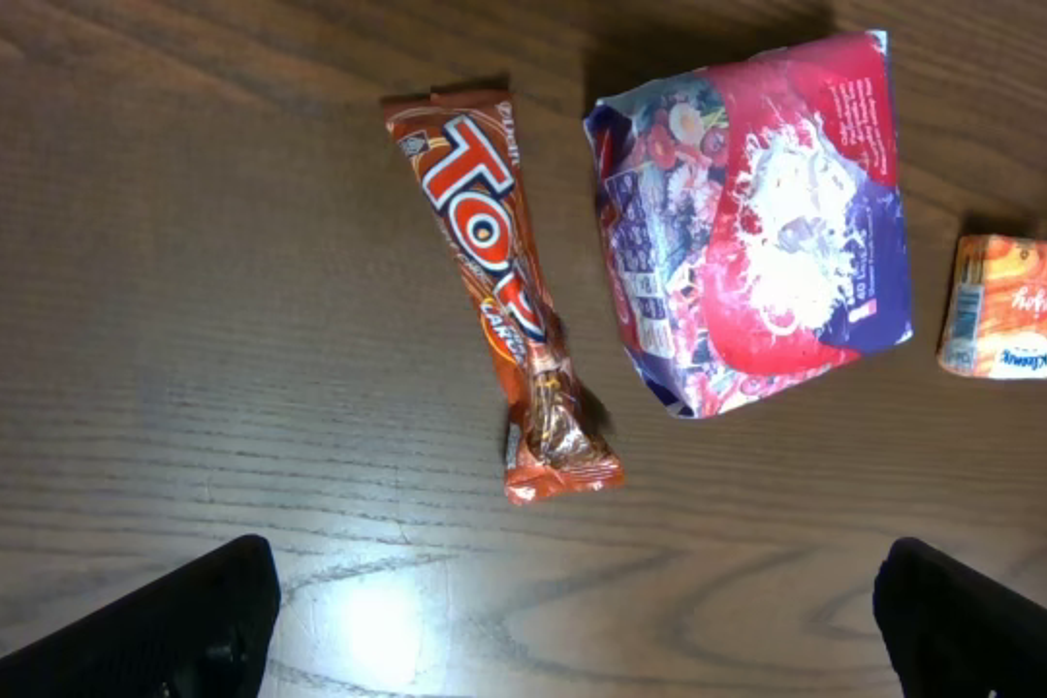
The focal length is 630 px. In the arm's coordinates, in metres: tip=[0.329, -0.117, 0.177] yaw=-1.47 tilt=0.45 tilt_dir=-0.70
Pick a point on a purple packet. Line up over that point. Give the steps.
Purple packet: pixel (755, 223)
Where the gripper would land: (431, 365)
Offset right in the picture ≈ 0.111 m
Offset up in the picture ≈ 0.060 m
Picture right, in the arm's axes = (cos(yaw), sin(yaw)) = (cos(-1.47), sin(-1.47)) = (0.101, -0.995)
Picture up, in the arm's axes = (-sin(yaw), cos(yaw)) = (0.995, 0.101)
Move = offset right × picture right + offset up × picture up = 0.111 × (0.101, -0.995) + 0.060 × (0.995, 0.101) = (0.071, -0.104) m
New position = tip + move = (0.329, -0.117) + (0.071, -0.104) = (0.400, -0.221) m
Distance to move = √(0.071² + (-0.104)²) = 0.126 m
Lined up to begin with (within 0.02 m)? 0.126 ≥ 0.02, so no
